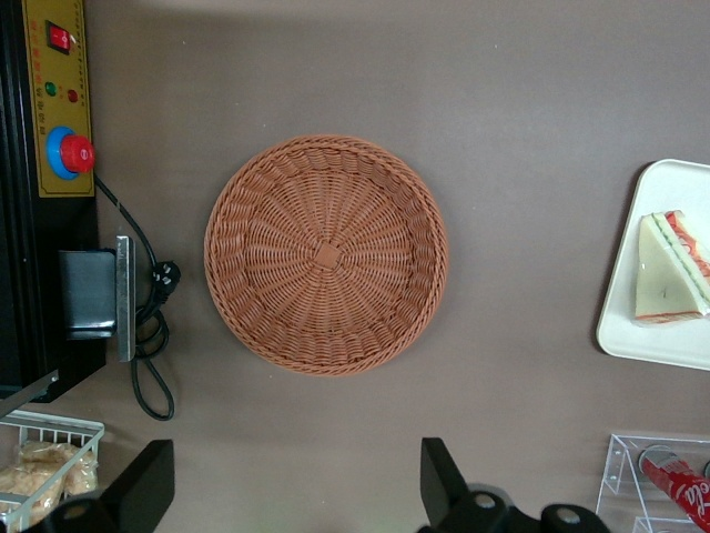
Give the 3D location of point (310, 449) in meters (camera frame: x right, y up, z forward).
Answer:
(-0.069, -0.255, 0.619)

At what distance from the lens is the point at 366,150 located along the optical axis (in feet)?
1.622

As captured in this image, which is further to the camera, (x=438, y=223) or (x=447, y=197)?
(x=447, y=197)

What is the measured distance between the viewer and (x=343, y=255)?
1.805 ft

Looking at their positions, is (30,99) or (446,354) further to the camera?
(446,354)

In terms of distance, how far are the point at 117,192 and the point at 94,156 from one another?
5.2cm

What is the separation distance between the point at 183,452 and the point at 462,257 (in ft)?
1.585

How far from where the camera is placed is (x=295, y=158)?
507 millimetres

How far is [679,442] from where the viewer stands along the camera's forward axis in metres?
0.616

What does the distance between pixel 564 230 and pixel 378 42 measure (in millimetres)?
333

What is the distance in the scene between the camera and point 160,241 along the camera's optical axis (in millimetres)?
562

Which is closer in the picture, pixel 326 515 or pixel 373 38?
pixel 373 38

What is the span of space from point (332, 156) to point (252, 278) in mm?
186

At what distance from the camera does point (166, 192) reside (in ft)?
1.805

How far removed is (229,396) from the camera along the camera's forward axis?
60.3 cm

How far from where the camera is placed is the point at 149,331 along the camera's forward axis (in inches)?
22.88

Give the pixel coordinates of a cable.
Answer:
[150,333]

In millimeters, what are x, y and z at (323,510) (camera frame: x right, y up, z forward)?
(-52, -355, 638)
